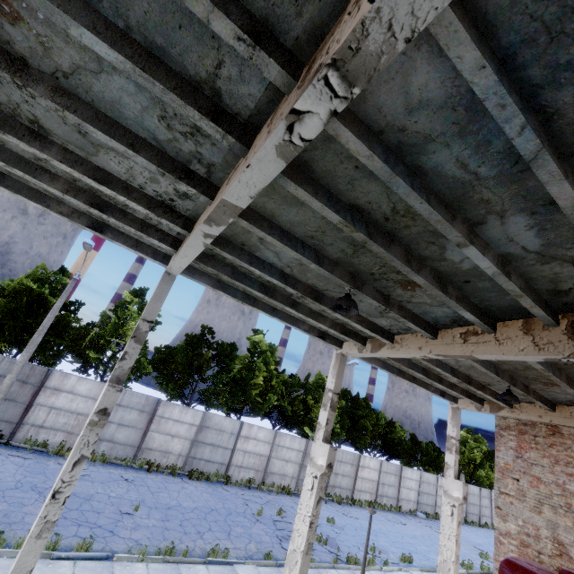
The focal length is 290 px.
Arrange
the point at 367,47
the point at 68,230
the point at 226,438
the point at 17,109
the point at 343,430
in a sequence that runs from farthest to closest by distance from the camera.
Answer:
1. the point at 68,230
2. the point at 343,430
3. the point at 226,438
4. the point at 17,109
5. the point at 367,47

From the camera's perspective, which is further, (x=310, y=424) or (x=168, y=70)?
(x=310, y=424)

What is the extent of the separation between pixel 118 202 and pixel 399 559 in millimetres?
20979

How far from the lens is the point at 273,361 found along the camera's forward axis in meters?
25.0

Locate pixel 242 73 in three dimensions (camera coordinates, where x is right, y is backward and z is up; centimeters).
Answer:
(-46, -299, 222)

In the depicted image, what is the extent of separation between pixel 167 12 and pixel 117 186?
3024mm

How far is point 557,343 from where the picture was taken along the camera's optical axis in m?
5.09

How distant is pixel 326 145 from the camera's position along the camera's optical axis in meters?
3.47

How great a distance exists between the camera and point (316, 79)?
2.06 m

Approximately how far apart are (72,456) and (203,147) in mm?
6021

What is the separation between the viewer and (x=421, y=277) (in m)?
4.88

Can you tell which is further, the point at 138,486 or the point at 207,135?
the point at 138,486

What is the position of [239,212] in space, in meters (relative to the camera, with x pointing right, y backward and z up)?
(-0.64, -3.86, 1.01)

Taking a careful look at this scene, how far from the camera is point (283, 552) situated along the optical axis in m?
12.3

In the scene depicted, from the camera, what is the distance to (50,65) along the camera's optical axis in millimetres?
3439

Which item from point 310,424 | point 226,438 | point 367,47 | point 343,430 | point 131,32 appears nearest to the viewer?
point 367,47

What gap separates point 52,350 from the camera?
1758cm

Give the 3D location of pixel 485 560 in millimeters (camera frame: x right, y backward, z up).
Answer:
(14103, -20375, -19388)

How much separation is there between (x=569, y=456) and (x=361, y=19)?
1415 centimetres

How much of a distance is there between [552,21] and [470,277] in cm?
366

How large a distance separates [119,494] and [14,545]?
5241 mm

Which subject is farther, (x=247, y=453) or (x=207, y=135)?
(x=247, y=453)

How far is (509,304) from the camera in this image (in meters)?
5.44
